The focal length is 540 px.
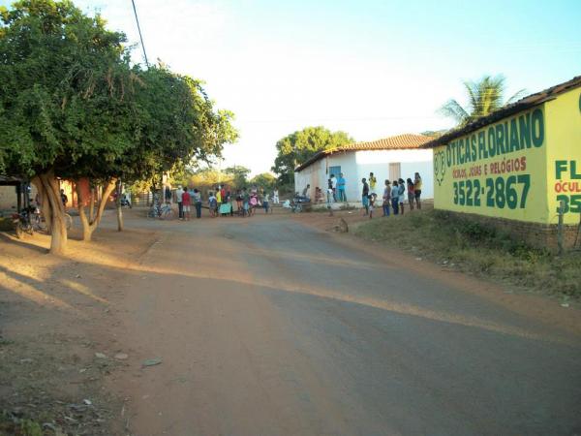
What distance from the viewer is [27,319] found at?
7.71m

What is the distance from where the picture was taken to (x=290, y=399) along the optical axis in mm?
4840

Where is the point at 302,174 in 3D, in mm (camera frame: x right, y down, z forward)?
(1137, -4047, 51000)

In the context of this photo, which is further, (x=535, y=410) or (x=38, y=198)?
(x=38, y=198)

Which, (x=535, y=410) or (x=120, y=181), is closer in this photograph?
(x=535, y=410)

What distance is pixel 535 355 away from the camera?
19.1 feet

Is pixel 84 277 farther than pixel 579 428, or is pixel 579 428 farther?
pixel 84 277

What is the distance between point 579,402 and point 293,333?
3.33m

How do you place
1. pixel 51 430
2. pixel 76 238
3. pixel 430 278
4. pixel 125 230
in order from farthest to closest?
pixel 125 230 → pixel 76 238 → pixel 430 278 → pixel 51 430

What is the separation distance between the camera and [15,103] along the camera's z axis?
1142cm

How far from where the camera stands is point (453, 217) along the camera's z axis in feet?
59.0

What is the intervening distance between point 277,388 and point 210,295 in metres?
4.35

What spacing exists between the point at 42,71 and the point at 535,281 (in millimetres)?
10953

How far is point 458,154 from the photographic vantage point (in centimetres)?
1770

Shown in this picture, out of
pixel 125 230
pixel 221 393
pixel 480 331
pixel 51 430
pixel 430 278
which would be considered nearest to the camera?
pixel 51 430

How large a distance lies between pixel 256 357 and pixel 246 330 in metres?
1.07

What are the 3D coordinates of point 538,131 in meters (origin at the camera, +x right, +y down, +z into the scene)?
(5.45, -1.90, 11.92)

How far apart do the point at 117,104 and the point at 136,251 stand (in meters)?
5.07

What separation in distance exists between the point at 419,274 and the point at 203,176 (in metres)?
48.8

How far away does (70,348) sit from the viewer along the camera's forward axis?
21.3ft

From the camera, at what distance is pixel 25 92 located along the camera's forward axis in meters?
11.2

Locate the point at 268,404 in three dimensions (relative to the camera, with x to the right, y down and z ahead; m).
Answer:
(-0.19, 1.63, 4.74)

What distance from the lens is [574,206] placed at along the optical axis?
11.6 m
